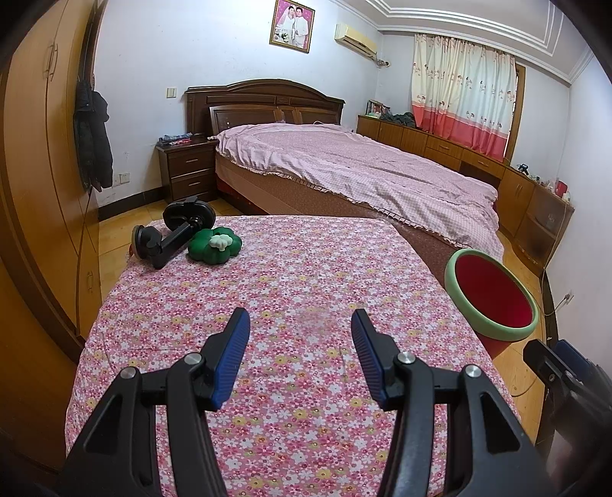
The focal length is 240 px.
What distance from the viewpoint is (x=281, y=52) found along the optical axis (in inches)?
70.95

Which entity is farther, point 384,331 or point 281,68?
point 281,68

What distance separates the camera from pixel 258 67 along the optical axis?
1769mm

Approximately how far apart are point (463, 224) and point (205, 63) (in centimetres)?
222.4

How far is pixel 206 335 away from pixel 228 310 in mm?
49

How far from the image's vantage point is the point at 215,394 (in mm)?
64

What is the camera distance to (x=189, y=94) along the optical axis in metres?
1.477

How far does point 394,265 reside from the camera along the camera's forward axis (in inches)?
16.32

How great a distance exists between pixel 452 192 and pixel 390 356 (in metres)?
1.355

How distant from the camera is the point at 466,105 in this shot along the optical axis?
85.35 inches

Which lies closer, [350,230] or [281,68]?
[350,230]

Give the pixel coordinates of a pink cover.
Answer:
(363, 172)

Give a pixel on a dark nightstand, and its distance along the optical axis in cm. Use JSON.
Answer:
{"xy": [187, 172], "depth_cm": 156.9}

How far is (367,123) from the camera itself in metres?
3.101

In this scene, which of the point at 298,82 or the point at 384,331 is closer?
the point at 384,331

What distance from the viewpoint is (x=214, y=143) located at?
1.590 m

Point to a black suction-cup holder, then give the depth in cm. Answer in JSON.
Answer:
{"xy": [176, 234], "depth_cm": 36.3}

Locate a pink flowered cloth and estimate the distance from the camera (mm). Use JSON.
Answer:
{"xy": [298, 275], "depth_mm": 371}

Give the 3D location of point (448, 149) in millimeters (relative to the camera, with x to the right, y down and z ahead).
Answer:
(1879, -1340, 2405)

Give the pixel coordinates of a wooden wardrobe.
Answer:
(38, 172)

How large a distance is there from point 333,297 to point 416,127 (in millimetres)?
3351

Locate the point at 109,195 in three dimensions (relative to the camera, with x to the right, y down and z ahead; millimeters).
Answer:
(-1613, -478, 1425)
